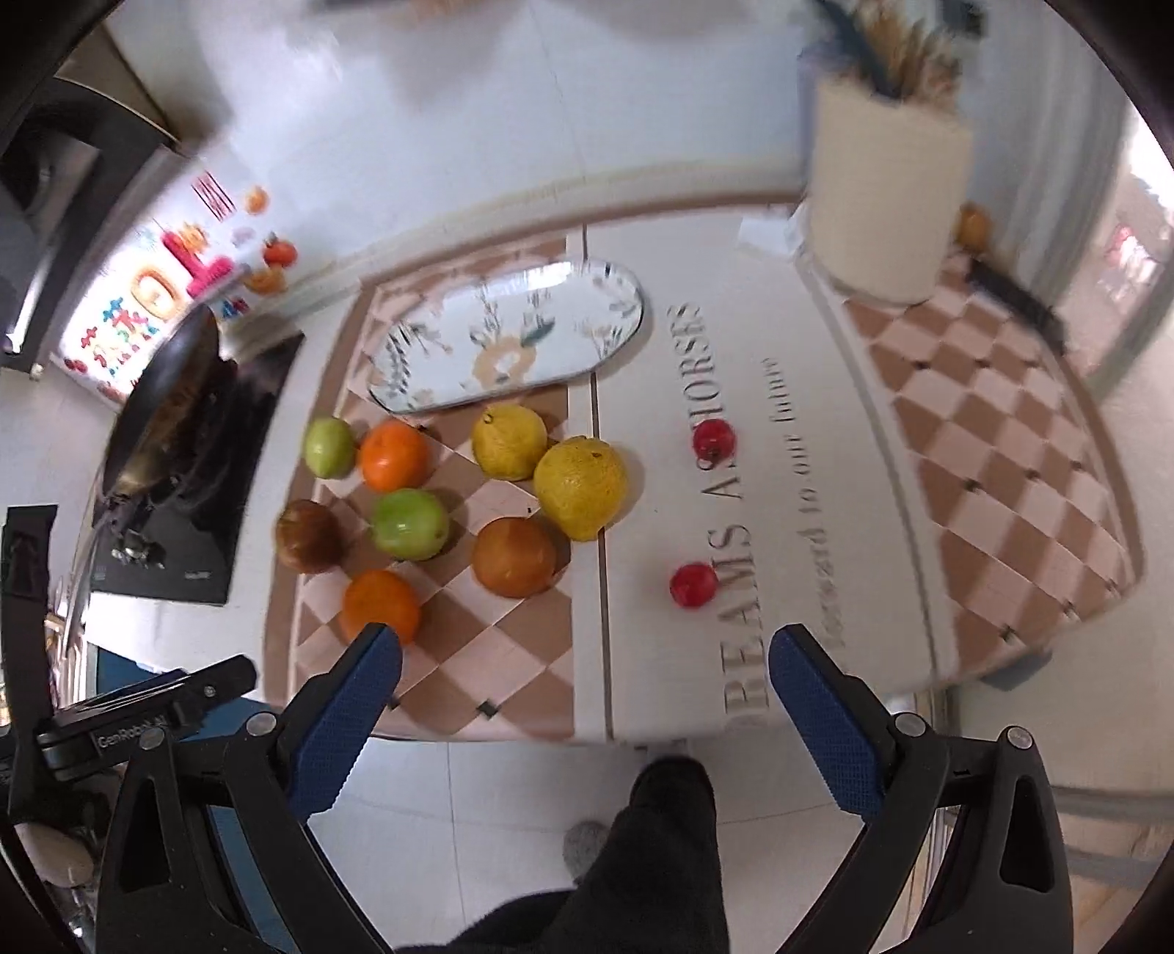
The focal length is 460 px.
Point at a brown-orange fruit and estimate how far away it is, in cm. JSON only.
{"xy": [514, 556], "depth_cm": 28.0}
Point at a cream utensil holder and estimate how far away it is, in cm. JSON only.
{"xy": [892, 199], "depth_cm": 24.7}
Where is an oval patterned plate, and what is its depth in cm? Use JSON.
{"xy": [507, 338], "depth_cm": 41.5}
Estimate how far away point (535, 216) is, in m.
0.493
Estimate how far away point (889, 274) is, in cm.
31.3
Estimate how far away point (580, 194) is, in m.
0.469
